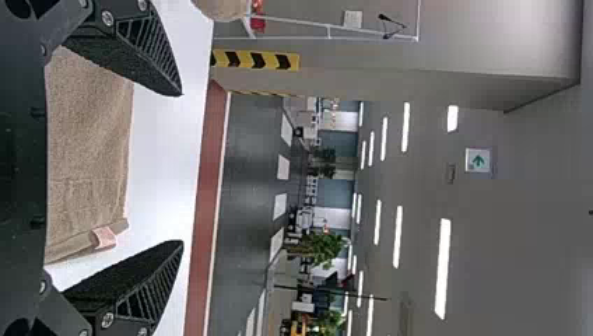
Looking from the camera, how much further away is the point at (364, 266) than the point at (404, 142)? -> 3.23 m
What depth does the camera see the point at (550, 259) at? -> 2.10 m
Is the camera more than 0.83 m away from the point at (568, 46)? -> yes
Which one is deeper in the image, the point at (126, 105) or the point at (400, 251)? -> the point at (400, 251)
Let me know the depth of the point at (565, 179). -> 2.03 m
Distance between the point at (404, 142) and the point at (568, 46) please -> 4.50 m
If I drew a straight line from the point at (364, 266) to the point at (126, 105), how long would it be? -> 10.15 m
